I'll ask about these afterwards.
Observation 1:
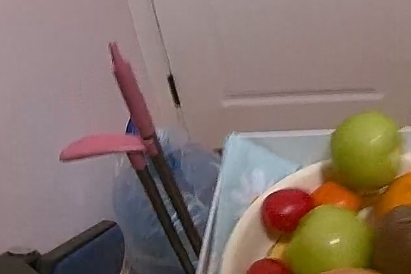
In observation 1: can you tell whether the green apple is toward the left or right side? right
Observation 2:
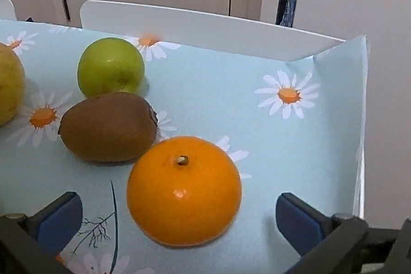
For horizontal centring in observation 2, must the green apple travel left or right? right
